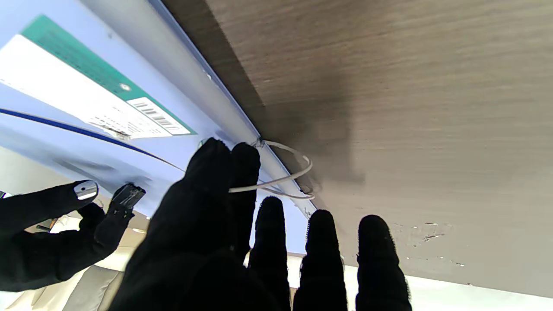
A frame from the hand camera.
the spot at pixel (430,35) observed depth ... 3 in.
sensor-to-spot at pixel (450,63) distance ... 3 in.
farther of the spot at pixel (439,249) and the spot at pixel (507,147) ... The spot at pixel (439,249).
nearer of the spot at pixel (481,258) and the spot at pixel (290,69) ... The spot at pixel (290,69).
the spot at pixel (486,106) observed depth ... 4 in.
